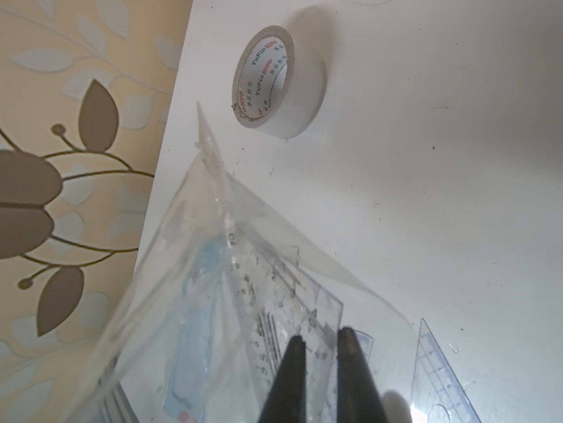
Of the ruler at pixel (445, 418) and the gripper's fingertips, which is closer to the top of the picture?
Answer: the gripper's fingertips
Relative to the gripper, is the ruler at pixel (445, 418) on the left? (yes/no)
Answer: no
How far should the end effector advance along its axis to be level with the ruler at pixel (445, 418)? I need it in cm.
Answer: 5.4
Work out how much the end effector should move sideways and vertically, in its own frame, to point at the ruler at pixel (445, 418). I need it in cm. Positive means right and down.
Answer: 8.4, 13.6
